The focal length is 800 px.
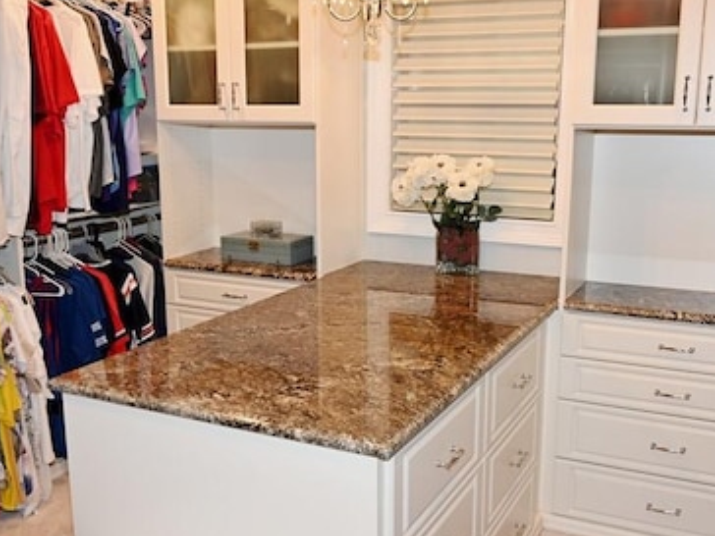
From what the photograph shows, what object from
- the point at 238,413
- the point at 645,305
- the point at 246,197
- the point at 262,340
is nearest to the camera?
the point at 238,413

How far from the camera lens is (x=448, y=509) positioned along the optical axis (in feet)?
6.71

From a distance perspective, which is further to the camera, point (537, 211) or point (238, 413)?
point (537, 211)

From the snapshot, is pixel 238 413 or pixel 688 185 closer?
pixel 238 413

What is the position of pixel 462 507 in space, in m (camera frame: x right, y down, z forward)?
(0.28, 0.65, 2.15)

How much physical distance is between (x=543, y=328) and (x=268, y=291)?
117 cm

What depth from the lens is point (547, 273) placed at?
3.20 metres

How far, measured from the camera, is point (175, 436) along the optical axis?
1.88 metres

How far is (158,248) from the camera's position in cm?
395

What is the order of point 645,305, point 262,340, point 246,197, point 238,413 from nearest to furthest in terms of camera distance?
point 238,413 < point 262,340 < point 645,305 < point 246,197

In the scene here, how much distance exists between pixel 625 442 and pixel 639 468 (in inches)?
4.0

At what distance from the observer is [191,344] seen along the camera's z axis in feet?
7.47

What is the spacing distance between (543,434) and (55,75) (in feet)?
7.45

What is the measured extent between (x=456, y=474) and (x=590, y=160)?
4.91 feet

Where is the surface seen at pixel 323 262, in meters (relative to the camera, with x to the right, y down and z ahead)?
(-0.14, -0.02, 3.22)

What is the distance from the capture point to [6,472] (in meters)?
2.99

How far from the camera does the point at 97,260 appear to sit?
3.68 m

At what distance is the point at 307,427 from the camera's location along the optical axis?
5.66 feet

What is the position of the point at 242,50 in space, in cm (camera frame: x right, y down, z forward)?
(-46, -88, 322)

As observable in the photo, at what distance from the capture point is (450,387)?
1.95m

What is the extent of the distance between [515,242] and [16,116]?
77.3 inches

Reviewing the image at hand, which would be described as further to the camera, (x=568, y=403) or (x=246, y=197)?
(x=246, y=197)

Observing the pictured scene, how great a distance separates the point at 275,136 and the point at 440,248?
39.3 inches
